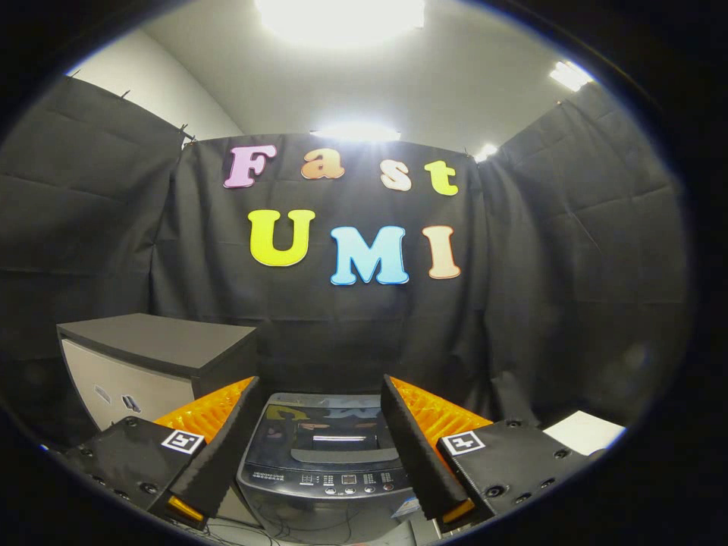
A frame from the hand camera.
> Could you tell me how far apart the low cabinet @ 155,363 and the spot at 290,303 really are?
I'd say 83.5 centimetres.
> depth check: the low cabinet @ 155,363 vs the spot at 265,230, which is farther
That's the spot at 265,230.
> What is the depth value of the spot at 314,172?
118.9 centimetres or so.
